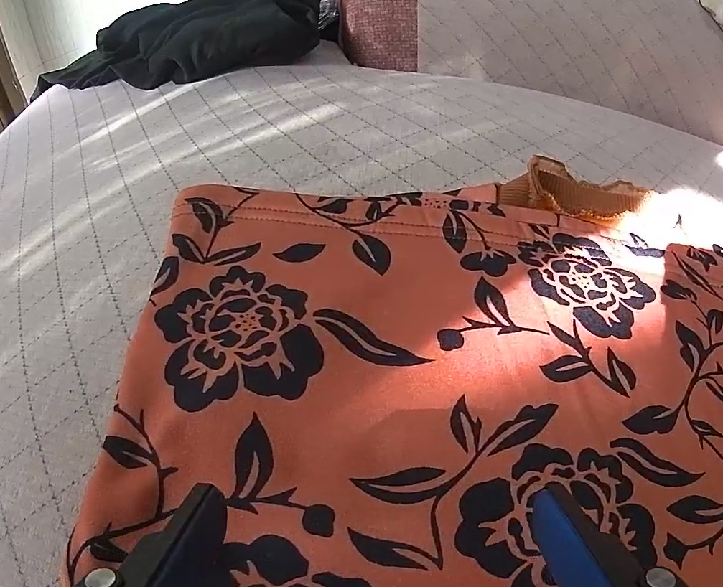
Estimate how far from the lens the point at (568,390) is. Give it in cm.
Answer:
roughly 16.4 cm
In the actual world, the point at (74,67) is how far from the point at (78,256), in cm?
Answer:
roughly 53.7 cm
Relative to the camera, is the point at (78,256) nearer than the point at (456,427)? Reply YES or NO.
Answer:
NO
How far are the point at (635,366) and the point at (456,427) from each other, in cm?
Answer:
roughly 9.3 cm
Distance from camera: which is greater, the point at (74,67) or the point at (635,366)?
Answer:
the point at (74,67)
